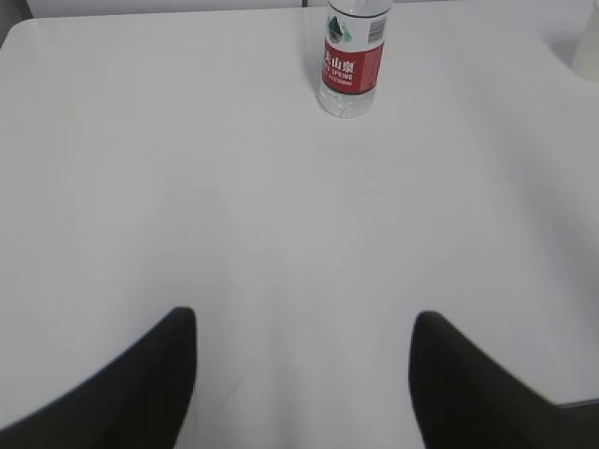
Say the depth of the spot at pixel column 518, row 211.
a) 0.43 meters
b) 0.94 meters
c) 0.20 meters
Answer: a
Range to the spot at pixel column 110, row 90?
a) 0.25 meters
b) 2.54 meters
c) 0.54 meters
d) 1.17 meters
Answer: c
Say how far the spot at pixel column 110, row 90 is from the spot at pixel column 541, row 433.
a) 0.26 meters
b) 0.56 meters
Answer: b
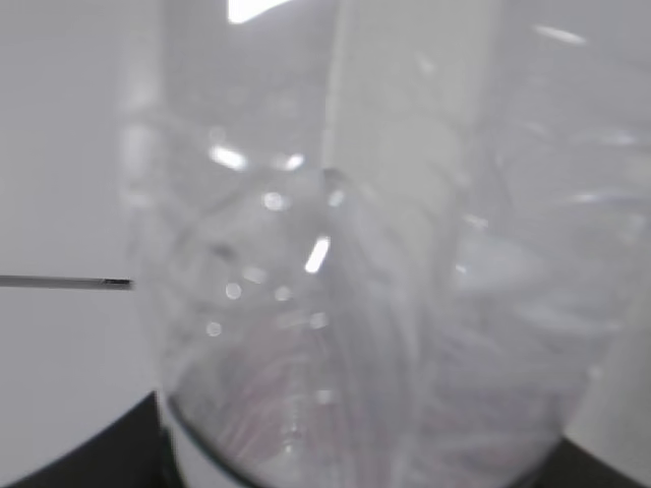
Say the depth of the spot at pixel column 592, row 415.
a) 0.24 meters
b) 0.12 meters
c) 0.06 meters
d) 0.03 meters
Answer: a
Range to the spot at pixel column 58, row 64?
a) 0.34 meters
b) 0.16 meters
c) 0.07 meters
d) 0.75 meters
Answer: a
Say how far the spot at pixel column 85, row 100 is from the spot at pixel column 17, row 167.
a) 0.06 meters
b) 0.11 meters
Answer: a
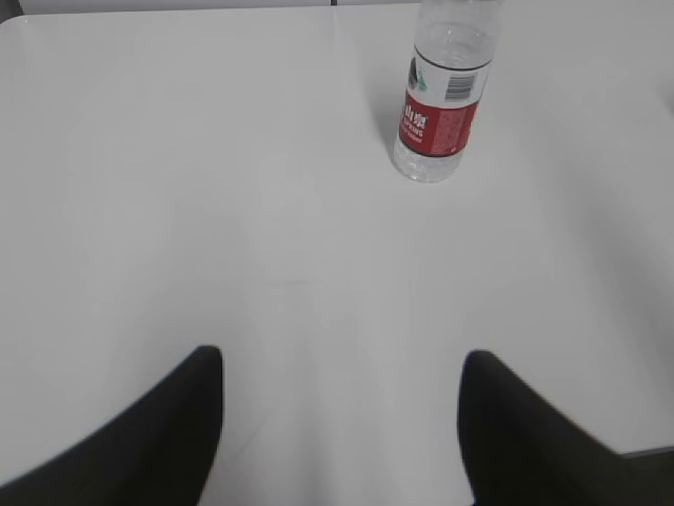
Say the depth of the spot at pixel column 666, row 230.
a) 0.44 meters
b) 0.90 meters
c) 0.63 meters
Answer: a
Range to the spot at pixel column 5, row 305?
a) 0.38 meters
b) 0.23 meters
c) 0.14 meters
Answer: a
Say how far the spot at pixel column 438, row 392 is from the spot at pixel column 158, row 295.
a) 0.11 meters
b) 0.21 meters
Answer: b
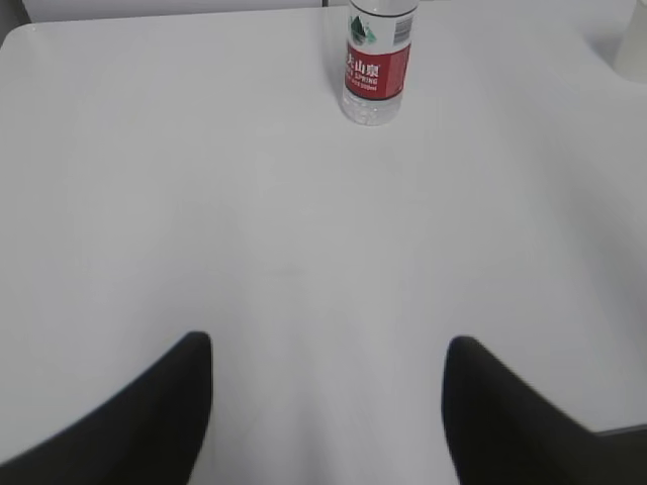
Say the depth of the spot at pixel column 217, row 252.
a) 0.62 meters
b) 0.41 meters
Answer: b
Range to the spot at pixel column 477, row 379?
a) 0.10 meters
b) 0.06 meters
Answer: a
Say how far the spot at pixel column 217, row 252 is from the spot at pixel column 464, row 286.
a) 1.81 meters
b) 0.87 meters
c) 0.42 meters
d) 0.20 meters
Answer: d
